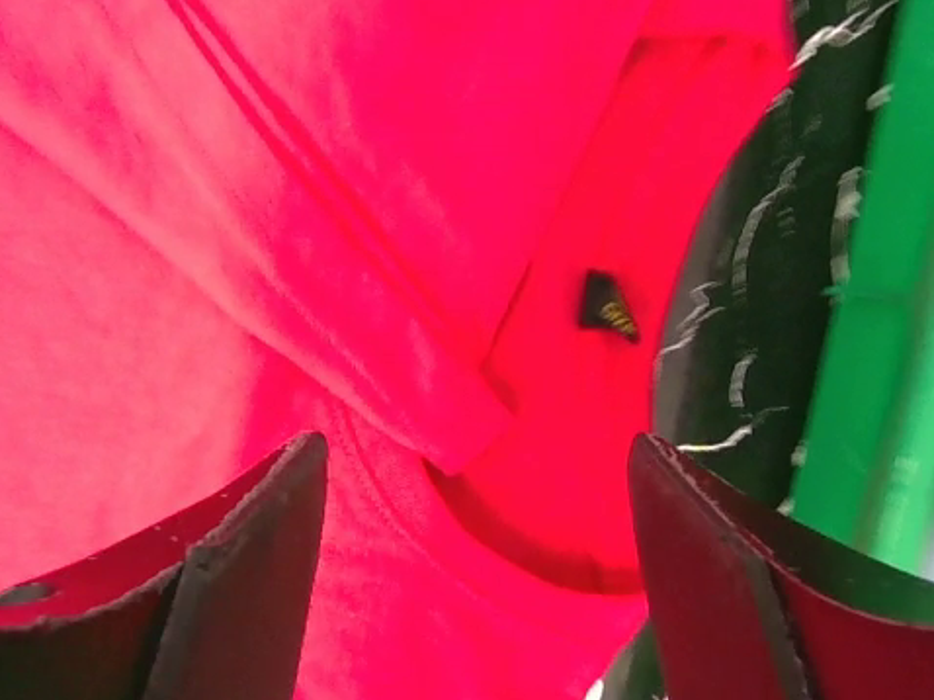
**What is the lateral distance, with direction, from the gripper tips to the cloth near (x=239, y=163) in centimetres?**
5.9 left

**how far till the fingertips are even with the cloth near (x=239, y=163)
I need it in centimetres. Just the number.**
7.8

